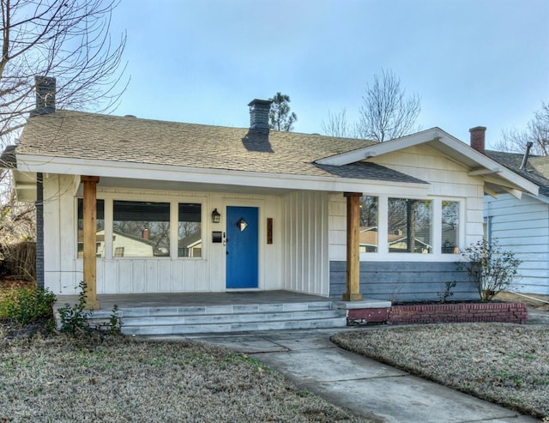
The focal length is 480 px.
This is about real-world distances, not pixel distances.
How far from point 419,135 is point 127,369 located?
7.34 metres

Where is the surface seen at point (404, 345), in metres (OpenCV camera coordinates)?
(1.82, 1.87, 6.76)

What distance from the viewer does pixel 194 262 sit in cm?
1041

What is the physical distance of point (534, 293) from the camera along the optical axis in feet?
42.1

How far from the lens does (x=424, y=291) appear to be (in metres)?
10.3

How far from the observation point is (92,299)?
23.9 feet

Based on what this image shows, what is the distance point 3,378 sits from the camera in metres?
4.68

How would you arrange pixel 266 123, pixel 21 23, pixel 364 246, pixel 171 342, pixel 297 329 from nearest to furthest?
pixel 21 23 → pixel 171 342 → pixel 297 329 → pixel 364 246 → pixel 266 123

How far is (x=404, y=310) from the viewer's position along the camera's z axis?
8930 mm

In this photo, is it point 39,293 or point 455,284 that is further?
point 455,284

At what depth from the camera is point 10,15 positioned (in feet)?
17.2

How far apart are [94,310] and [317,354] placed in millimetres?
3402

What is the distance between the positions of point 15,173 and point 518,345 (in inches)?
360

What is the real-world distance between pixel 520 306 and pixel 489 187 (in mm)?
3378

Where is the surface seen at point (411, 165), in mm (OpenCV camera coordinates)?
(2983, -1010, 10531)

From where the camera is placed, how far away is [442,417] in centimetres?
417

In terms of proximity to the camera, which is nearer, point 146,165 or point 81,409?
point 81,409

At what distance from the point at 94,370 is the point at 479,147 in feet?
45.5

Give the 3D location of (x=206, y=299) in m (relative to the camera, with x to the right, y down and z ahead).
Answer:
(-1.28, 1.65, 9.05)

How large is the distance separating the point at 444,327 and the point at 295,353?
10.4ft

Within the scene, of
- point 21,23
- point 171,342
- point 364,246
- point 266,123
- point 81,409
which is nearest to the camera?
point 81,409

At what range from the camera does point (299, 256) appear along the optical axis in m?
10.5

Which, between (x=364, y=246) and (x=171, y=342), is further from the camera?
(x=364, y=246)
